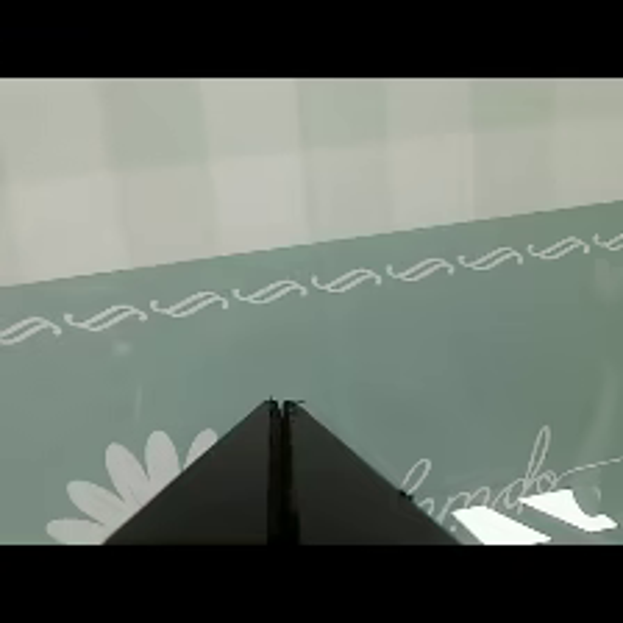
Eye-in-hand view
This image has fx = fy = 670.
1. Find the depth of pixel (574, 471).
33.6 cm
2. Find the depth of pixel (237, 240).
27.9 cm
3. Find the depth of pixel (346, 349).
29.8 cm
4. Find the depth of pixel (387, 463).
31.3 cm
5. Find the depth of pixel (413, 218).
29.3 cm
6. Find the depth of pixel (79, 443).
28.0 cm
